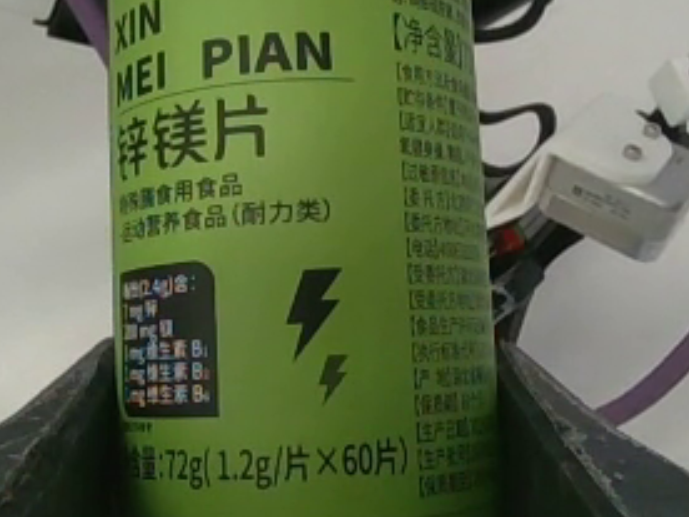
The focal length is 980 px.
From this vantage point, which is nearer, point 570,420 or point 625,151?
point 570,420

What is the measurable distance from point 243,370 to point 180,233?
0.017 meters

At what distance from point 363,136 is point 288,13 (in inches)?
0.64

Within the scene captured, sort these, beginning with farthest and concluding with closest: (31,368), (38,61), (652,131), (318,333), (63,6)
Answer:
(38,61) > (31,368) > (652,131) > (63,6) > (318,333)

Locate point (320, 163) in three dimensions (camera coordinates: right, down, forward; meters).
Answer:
(-0.003, -0.011, 0.109)

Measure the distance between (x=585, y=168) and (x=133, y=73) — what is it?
0.216 m

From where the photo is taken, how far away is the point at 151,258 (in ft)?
0.373

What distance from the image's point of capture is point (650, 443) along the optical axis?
0.472 metres

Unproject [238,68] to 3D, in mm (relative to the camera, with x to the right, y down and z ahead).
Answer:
(-12, -21, 110)

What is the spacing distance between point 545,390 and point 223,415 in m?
0.041

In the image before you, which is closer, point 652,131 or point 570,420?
point 570,420

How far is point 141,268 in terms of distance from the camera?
0.115 meters

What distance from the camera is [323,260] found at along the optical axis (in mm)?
108

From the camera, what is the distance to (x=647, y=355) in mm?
494

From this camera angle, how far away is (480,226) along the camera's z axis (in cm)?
12.5

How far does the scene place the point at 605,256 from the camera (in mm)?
525

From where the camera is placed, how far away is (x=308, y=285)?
10.8cm
